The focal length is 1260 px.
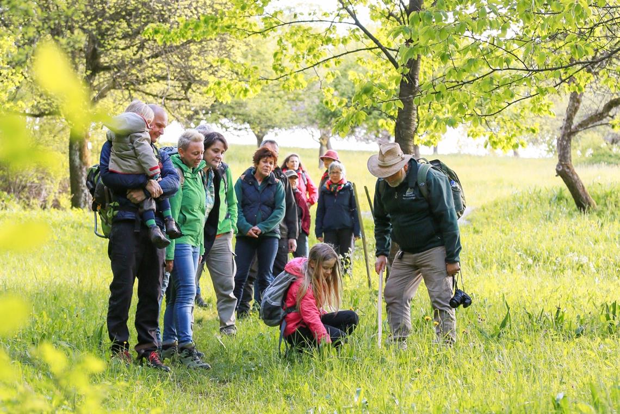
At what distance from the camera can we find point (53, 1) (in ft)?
121

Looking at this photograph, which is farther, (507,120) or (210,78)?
(210,78)

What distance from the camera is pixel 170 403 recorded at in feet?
29.4

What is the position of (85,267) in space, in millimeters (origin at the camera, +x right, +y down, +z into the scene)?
(-3945, 1057, 22141)

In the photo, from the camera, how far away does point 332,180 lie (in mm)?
19234

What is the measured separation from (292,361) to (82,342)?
2031 millimetres

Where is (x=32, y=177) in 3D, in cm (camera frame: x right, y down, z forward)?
(-67, -7, 303)

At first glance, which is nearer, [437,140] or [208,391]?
[208,391]

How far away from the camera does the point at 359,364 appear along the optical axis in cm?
993

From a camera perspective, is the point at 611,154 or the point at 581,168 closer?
the point at 581,168

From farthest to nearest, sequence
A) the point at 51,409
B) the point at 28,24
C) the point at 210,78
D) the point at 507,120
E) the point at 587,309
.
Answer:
the point at 28,24 > the point at 210,78 > the point at 507,120 > the point at 587,309 > the point at 51,409

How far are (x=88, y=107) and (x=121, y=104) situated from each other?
3774 cm

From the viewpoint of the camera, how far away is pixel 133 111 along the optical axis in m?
10.2

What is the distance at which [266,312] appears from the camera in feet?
35.3

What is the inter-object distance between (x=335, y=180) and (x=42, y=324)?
25.1 ft

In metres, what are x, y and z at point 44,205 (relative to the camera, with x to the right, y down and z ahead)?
(-11.68, -0.08, 55.34)

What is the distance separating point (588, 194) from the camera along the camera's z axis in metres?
28.4

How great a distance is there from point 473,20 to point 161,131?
311cm

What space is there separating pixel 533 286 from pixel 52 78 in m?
14.5

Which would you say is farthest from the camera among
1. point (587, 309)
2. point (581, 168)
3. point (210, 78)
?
point (581, 168)

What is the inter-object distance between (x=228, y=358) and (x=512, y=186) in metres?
35.0

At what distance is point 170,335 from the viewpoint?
1196 centimetres

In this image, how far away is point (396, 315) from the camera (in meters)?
11.7
